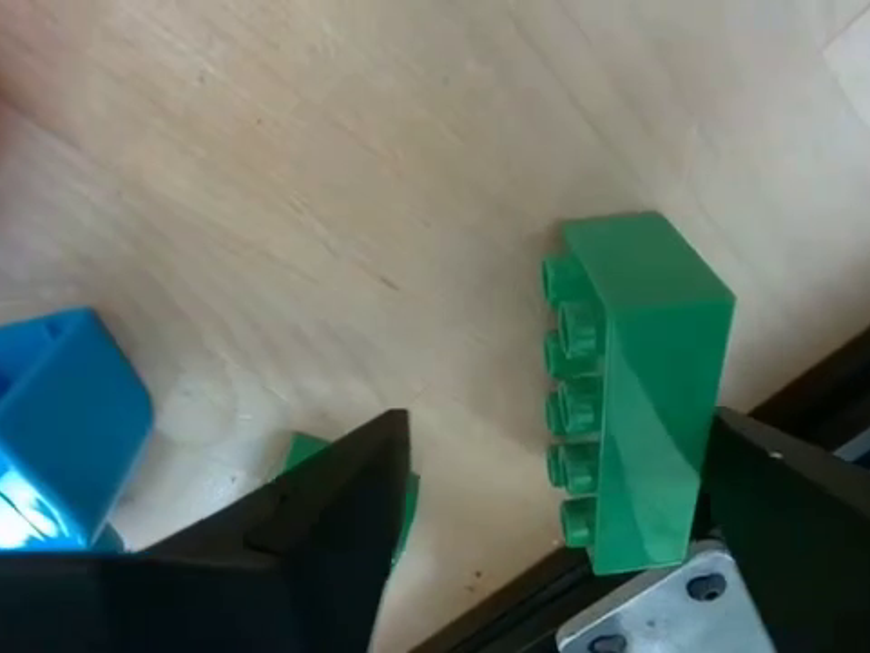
Input: Is the green brick at <640, 392> closer to the image's left edge than to its right edge?
Output: no
Input: Suppose I rotate this shot 90° counterclockwise to make it portrait. Will the blue brick at <13, 427> sit higher or lower in the frame than the green brick at <640, 392>?
Output: lower
Input: Was the camera aimed too far left to have the blue brick at <13, 427> centred?
Output: no
